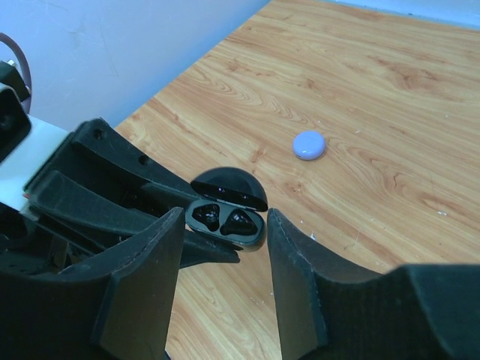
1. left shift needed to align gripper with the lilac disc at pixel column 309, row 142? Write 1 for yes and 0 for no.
0
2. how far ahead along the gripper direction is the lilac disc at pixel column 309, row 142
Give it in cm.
The approach depth from the fingertips to the lilac disc at pixel column 309, row 142 is about 24.8 centimeters.
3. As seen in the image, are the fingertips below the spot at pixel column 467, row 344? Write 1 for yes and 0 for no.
0.
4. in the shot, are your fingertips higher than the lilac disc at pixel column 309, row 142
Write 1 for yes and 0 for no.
0.
